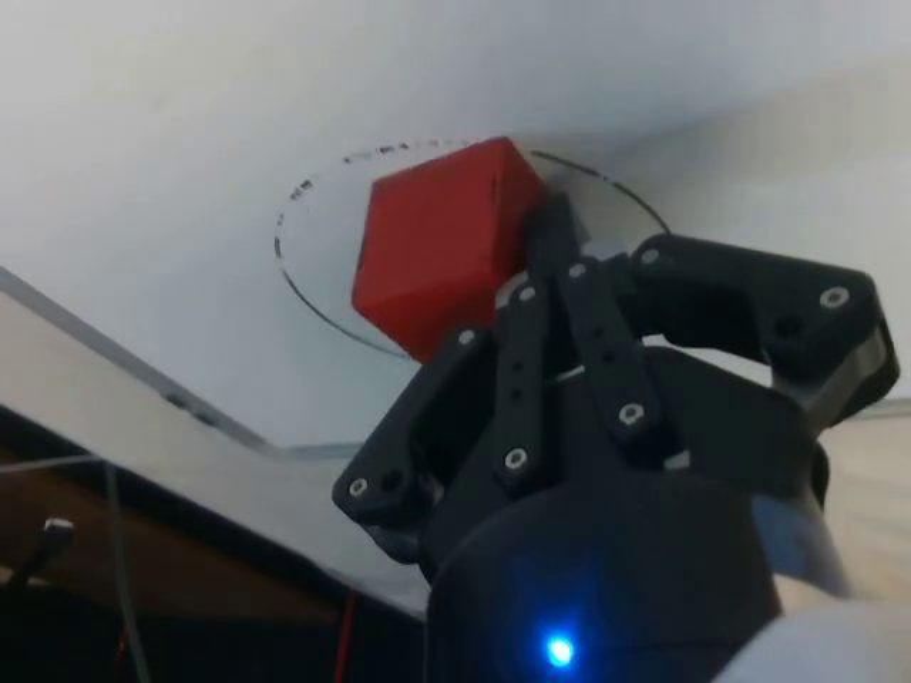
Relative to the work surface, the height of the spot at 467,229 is 40 millimetres.
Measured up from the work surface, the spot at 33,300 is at 0 millimetres.
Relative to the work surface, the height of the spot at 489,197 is 29 millimetres.
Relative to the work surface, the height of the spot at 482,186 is 23 millimetres.
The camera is 178 millimetres above the work surface.
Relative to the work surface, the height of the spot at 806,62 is 0 millimetres.
